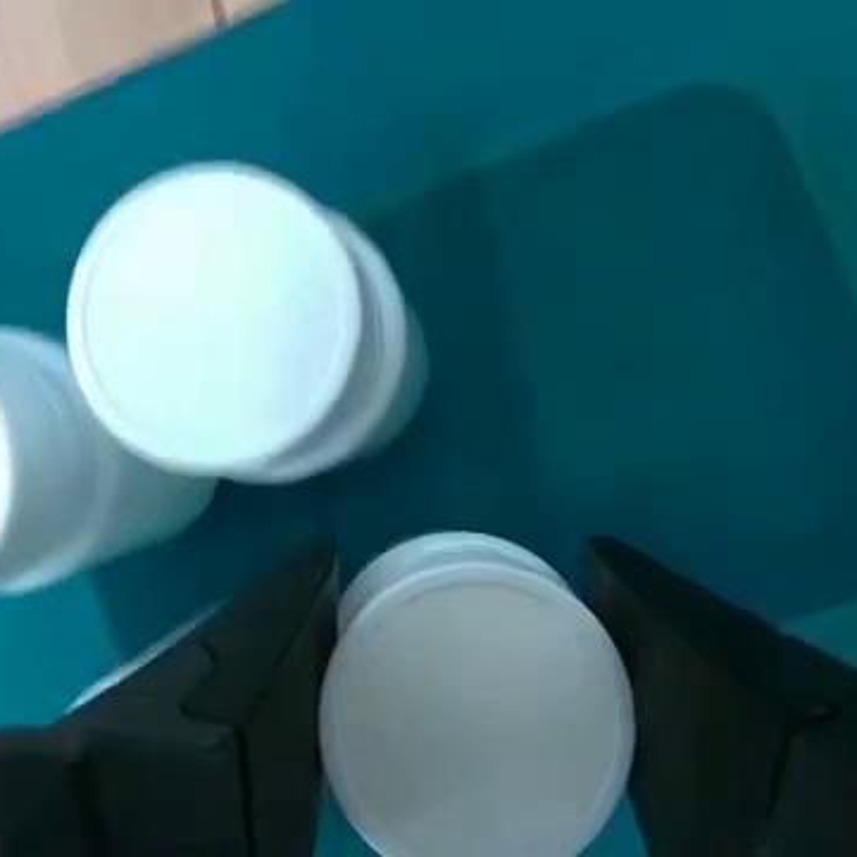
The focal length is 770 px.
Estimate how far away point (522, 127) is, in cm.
15.2
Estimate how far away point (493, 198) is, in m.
0.154
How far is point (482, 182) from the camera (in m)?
0.154
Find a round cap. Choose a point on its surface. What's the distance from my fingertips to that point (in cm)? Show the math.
Where the fingertips would meet: pixel (464, 570), depth ~ 11.0 cm
Round cap: pixel (351, 717), depth ~ 8.5 cm
Ahead = object depth - fingertip depth = 8.5 - 11.0 = -2.5 cm
Right of the fingertips ~ -1.5 cm
Down from the fingertips ~ 1.2 cm
Distance = sqrt(ahead**2 + right**2 + down**2) = sqrt((-2.5)**2 + (-1.5)**2 + 1.2**2) = 3.2 cm
